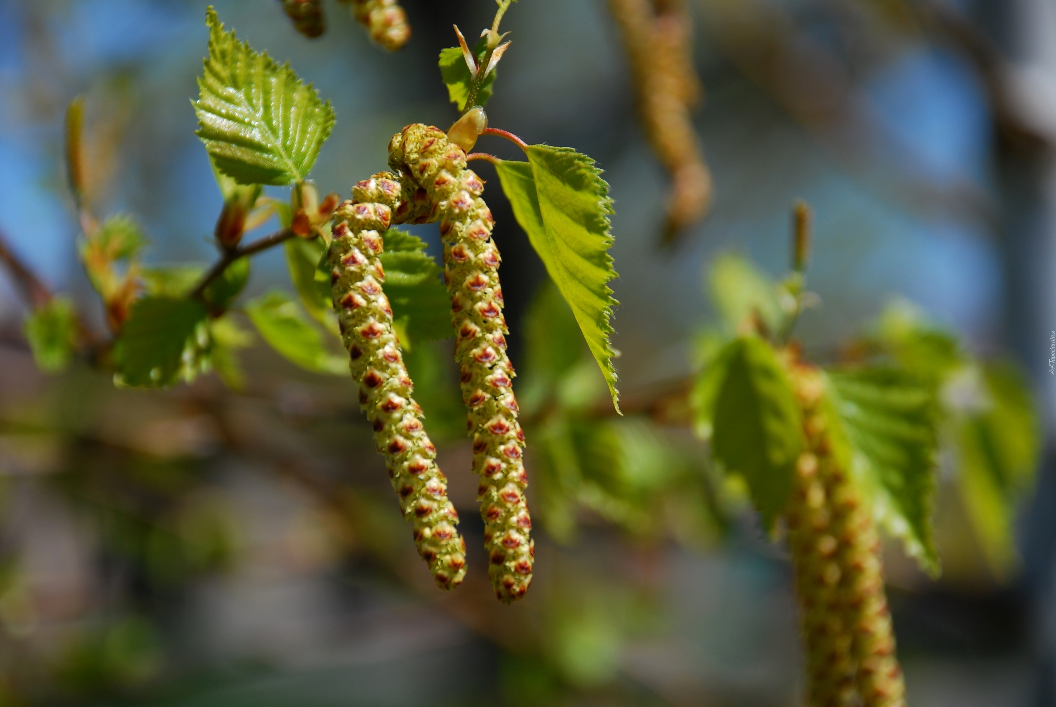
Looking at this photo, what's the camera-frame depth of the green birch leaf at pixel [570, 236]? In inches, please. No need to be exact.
The depth is 4 in.
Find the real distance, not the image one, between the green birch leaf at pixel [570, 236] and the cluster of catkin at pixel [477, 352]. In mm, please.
Roughly 18 mm.
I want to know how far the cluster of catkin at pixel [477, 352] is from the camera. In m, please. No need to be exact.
I'd estimate 0.10 m.
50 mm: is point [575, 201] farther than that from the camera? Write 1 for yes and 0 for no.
1
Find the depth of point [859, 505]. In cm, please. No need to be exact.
Depth: 15 cm.
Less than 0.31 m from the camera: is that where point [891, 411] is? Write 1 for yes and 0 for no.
1
